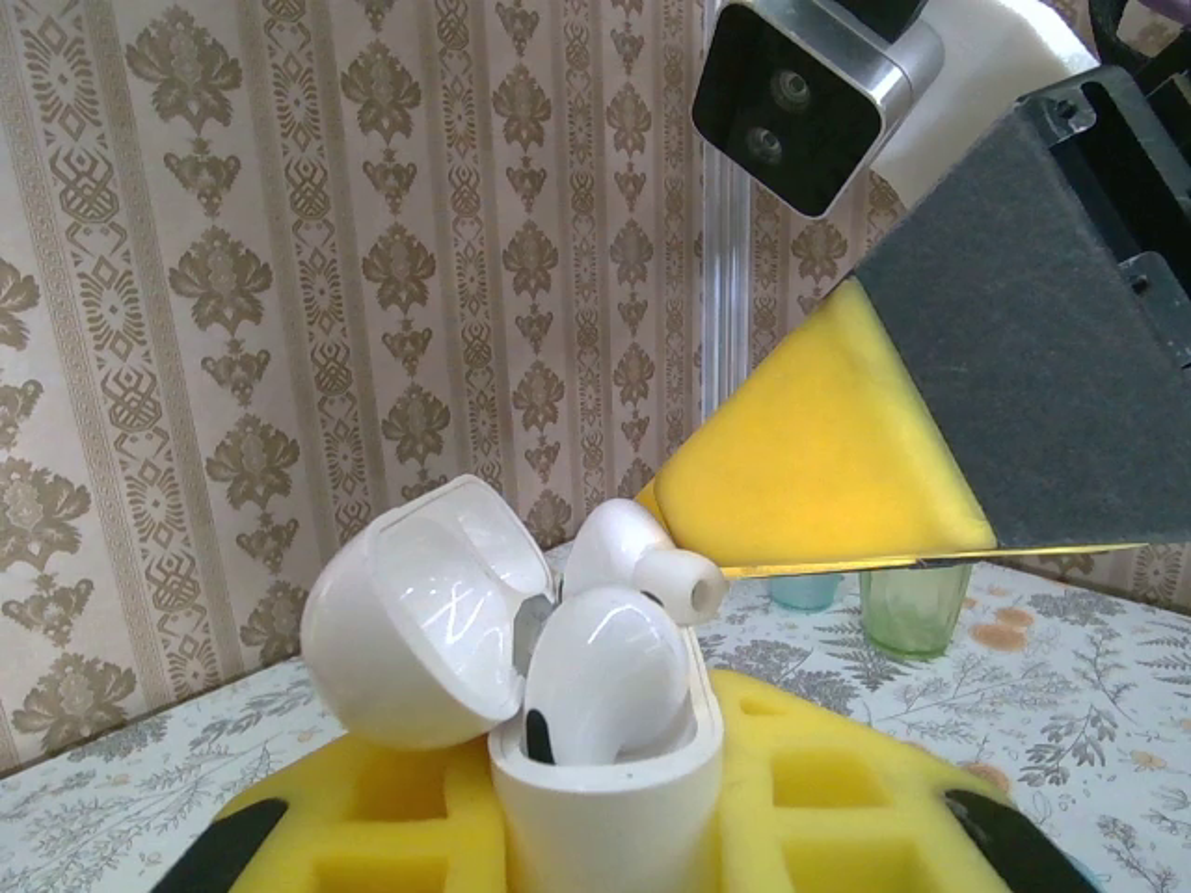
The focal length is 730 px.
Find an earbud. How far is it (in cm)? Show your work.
Position in the image: (605, 679)
Edge pixels: (527, 676), (687, 676)
Size in the image = 687 - 527 = 160 px
Actual size ≈ 1.4 cm
Depth = focal length × actual size / size in the image = 730 × 1.4 / 160 = 6.4 cm
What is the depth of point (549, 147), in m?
0.693
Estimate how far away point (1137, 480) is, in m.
0.081
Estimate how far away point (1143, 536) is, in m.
0.080
